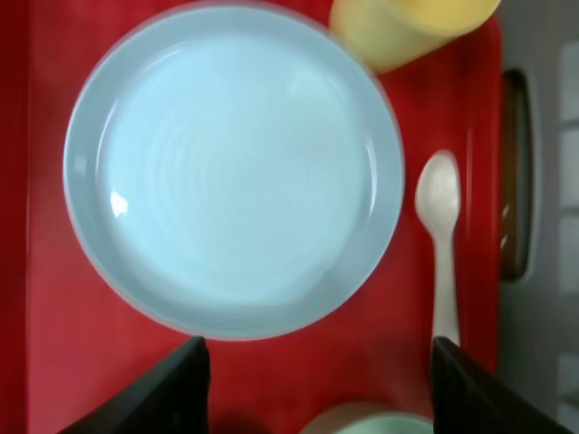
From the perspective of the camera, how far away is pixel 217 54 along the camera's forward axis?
0.751 ft

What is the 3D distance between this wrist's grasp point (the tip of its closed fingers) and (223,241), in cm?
14.7

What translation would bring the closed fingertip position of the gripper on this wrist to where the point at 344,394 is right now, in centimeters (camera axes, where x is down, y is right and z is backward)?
(8.1, 2.8, -15.4)

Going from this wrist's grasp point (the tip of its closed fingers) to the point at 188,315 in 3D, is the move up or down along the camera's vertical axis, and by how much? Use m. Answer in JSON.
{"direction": "down", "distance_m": 0.020}

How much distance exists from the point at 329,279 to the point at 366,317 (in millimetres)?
39

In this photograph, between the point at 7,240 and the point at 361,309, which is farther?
the point at 361,309

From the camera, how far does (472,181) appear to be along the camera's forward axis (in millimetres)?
263

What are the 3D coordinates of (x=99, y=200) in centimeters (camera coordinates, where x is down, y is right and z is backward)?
(-0.9, -10.1, -21.8)

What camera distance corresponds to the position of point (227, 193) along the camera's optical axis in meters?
0.234

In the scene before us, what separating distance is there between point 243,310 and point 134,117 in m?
0.124

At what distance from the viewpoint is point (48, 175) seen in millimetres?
220

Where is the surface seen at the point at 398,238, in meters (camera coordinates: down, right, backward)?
(0.014, 0.073, -0.255)

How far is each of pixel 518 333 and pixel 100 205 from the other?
0.269m

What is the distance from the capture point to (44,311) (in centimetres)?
21.9

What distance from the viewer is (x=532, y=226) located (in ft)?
0.794

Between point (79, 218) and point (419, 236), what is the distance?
0.657 ft

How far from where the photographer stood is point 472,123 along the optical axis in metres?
0.264

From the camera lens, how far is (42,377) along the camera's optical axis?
219mm

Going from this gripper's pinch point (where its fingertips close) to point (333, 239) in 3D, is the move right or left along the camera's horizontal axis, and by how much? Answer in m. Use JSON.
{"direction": "right", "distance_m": 0.021}

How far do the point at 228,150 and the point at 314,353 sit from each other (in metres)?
0.136

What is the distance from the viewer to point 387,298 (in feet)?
0.833

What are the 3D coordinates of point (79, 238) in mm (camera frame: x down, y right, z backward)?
(11, -104, -202)

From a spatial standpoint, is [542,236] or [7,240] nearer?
[7,240]

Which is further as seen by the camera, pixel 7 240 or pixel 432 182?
pixel 432 182

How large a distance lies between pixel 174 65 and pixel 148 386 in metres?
0.196
